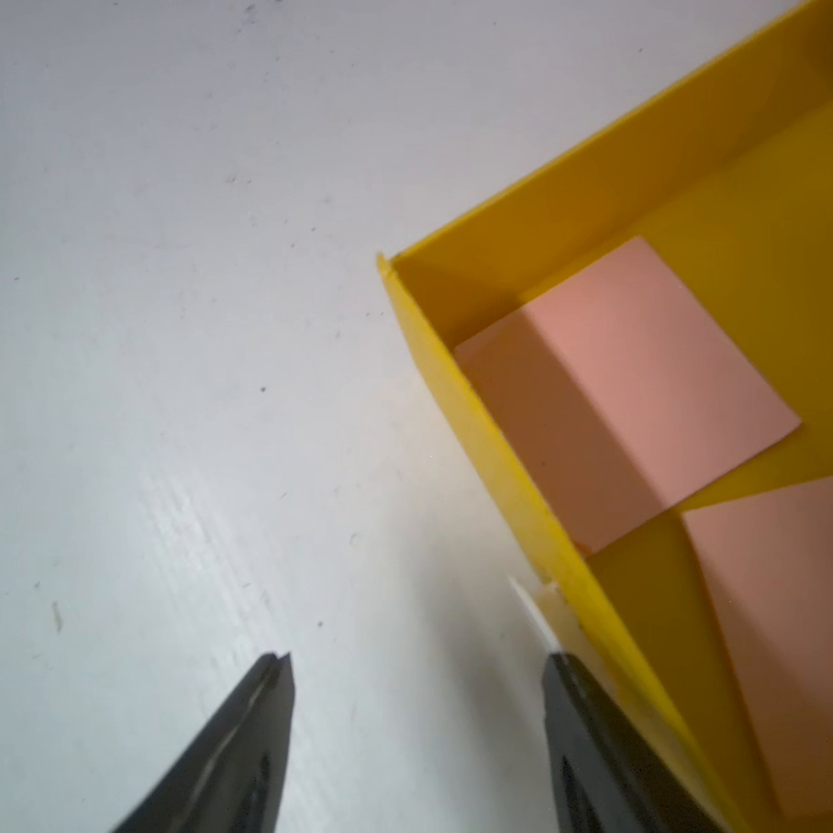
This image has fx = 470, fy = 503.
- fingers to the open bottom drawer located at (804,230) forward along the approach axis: 109 millimetres
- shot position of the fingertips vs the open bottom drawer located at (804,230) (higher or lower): Lower
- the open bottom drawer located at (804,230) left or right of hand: Right
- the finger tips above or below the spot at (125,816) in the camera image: Above
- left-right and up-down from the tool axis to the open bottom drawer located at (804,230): 136 millimetres right / 69 millimetres up
